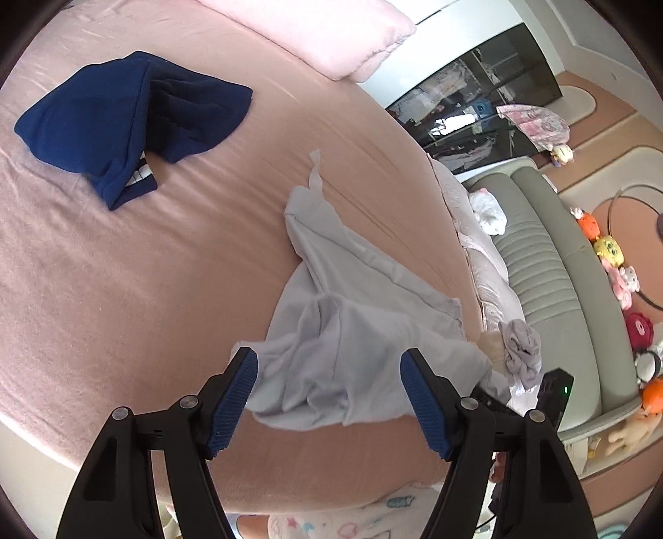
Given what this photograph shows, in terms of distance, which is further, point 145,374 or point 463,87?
point 463,87

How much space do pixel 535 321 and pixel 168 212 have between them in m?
1.153

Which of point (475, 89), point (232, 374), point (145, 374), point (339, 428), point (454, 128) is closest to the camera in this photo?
point (232, 374)

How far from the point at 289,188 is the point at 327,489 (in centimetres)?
29.3

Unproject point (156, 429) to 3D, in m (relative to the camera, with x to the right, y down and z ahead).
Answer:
(-0.053, 0.045, 0.056)

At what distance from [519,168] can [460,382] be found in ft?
5.268

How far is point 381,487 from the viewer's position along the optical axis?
7.24 inches

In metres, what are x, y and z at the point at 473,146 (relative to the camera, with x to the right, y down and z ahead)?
(1.258, -1.177, 1.730)

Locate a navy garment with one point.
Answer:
(124, 124)

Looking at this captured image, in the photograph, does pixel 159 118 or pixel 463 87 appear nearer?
pixel 159 118

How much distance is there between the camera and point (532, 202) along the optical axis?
3.365 feet

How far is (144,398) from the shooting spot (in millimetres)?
105

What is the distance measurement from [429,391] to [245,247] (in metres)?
0.171

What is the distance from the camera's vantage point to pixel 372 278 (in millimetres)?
297

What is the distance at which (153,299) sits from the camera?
0.432 ft

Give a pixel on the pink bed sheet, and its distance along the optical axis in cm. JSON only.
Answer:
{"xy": [124, 289], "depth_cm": 11.9}

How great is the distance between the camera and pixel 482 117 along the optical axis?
1.485 metres

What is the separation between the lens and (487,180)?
4.059ft

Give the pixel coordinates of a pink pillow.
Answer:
(331, 33)

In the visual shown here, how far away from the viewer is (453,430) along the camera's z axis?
6.0cm
